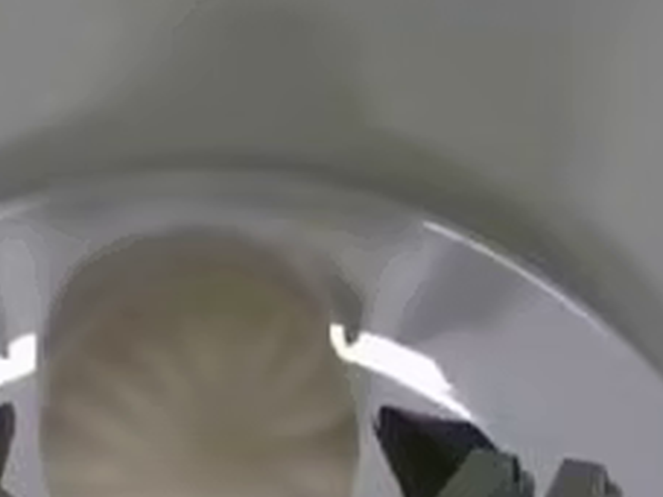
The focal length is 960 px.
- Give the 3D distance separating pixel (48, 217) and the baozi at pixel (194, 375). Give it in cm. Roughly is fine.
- 6cm
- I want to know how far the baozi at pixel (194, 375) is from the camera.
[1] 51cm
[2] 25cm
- [2] 25cm
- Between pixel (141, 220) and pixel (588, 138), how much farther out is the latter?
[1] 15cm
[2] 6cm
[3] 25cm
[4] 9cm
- [2] 6cm
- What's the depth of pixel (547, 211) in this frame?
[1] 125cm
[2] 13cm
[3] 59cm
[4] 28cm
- [4] 28cm
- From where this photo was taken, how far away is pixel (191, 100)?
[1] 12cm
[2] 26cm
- [2] 26cm
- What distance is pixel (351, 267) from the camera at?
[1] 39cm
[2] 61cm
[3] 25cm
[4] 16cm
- [3] 25cm
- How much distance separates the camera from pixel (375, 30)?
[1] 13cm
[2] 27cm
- [2] 27cm
